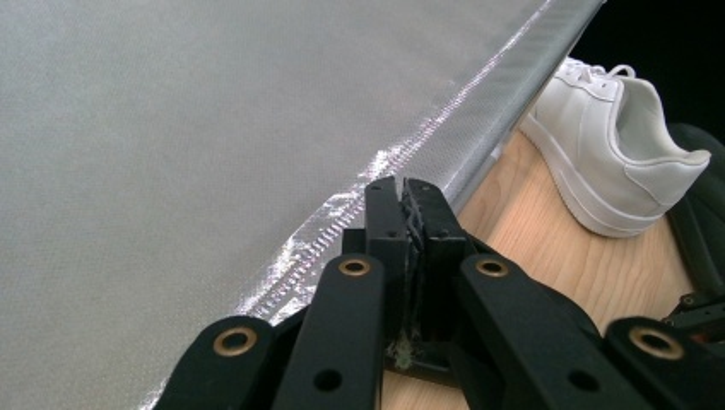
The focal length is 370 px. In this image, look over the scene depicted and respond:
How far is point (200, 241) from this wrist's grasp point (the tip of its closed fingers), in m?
0.060

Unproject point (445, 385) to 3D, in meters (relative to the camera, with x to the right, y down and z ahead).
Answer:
(0.062, 0.135, 0.277)

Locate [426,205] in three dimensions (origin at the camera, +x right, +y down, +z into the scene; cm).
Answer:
(1.6, 0.0, 9.2)

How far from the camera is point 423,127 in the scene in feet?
0.500

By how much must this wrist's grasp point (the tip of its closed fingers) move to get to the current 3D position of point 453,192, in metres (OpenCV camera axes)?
(0.021, -0.006, 0.012)

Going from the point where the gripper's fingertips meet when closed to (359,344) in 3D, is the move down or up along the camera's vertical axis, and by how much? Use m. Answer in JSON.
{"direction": "down", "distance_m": 0.019}

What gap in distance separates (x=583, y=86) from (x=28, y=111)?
16.19 inches

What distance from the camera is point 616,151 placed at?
0.328 m

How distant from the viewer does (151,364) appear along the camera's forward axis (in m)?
0.094

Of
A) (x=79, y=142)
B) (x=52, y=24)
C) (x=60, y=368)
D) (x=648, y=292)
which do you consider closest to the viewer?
(x=60, y=368)

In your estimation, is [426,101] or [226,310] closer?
[226,310]

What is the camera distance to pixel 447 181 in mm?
132

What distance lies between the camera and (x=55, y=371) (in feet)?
0.298

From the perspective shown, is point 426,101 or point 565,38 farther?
point 565,38

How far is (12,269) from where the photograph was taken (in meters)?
0.102

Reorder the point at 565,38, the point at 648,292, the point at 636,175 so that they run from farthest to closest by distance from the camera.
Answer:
the point at 648,292
the point at 636,175
the point at 565,38

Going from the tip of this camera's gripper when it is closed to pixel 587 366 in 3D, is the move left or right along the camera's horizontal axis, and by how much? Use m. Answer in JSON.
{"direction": "right", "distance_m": 0.020}

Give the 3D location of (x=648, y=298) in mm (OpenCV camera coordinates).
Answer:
(267, 87, 344)

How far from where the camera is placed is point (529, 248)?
0.356 meters

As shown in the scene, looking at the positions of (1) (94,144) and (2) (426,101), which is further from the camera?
(2) (426,101)

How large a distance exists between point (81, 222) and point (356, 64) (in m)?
0.123

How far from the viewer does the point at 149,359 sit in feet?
0.310

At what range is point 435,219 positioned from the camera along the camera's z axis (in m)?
0.086

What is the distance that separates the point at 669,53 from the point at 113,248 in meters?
0.599

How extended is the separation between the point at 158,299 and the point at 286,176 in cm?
5.5

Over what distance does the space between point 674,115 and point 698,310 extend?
0.318 m

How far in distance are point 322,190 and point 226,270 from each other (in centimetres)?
4.1
